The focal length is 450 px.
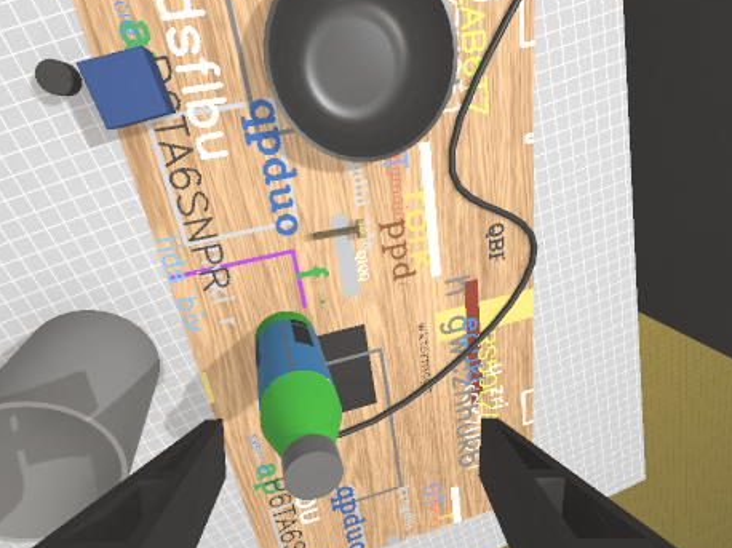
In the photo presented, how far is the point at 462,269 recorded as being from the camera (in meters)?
0.375

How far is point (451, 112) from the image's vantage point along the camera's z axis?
32.9 cm

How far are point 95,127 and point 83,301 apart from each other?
0.117 metres

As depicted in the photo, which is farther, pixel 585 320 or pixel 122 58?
pixel 585 320

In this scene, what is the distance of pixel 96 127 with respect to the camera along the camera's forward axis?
27.4cm

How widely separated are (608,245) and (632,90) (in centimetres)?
39.9

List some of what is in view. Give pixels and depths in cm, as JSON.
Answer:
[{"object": "cube", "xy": [127, 87], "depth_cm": 24.2}, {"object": "mug", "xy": [48, 449], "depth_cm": 28.9}, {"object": "bottle", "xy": [298, 405], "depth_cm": 24.2}, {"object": "cap", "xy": [58, 77], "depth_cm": 24.8}, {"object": "bowl", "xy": [360, 61], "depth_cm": 29.7}, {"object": "bolt", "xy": [344, 230], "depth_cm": 32.7}]

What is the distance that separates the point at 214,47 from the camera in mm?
276

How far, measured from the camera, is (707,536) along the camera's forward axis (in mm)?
2123

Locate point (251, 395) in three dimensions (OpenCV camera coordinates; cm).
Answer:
(-9.4, 10.0, 36.2)

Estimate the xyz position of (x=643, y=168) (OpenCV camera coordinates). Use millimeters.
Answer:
(426, -162, 704)

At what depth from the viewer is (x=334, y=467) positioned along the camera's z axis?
22.0 cm

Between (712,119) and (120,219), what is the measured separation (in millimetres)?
677

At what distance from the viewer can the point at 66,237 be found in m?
0.290

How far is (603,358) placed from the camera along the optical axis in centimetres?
45.3

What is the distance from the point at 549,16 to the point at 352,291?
24.4 cm

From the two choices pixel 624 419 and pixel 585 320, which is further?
pixel 624 419

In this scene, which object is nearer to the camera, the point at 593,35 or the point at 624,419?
the point at 593,35
